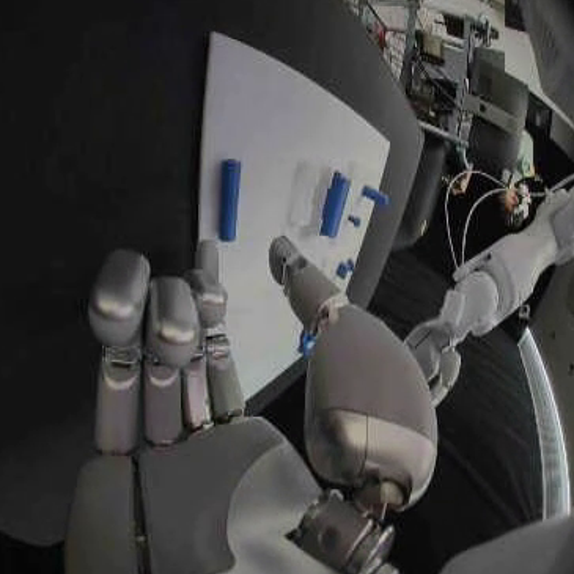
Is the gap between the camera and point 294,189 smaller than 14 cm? No
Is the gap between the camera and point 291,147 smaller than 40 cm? Yes
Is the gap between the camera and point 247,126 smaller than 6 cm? No
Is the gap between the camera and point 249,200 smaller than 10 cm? No
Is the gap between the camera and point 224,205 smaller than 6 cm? No
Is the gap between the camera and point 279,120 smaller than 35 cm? Yes
